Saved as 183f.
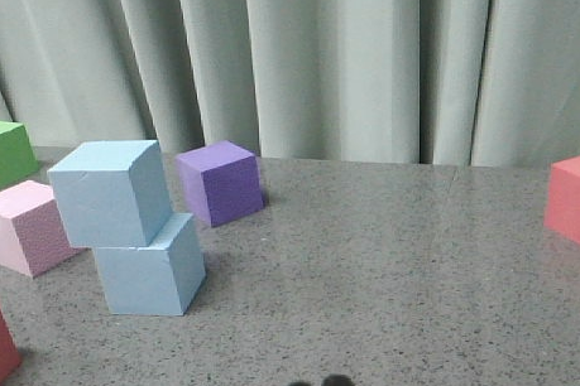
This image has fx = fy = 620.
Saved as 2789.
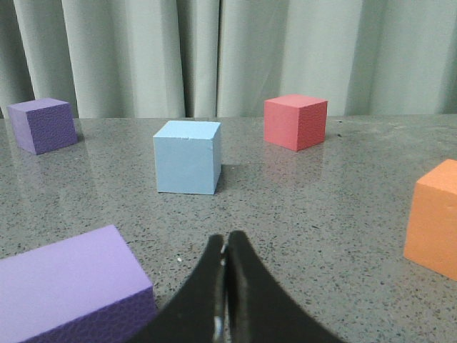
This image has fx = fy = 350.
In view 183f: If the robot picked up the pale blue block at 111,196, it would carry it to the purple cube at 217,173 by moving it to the right in the frame.
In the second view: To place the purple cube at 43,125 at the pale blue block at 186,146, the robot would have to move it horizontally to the right in the image.
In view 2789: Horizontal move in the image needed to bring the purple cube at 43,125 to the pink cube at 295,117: right.
